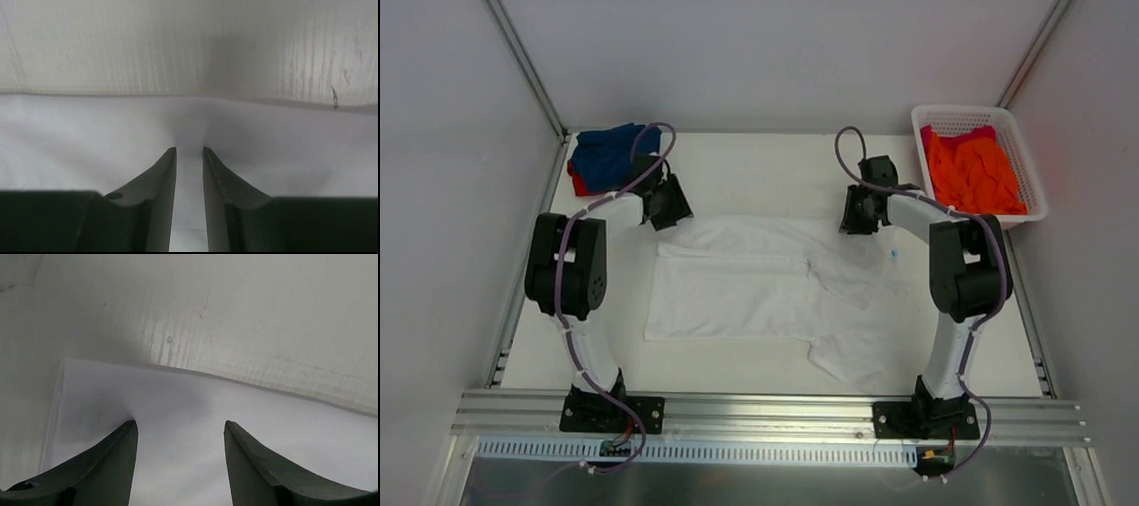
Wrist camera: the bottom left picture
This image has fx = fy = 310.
(1) Which way is the flat cloth at (281, 435), left or right of the gripper jaws? Tell me briefly.
Solution: Right, no doubt.
(2) if the hand moves 1 centimeter straight ahead, does it still fall short of the flat cloth at (281, 435)
Yes or no?
Solution: Yes.
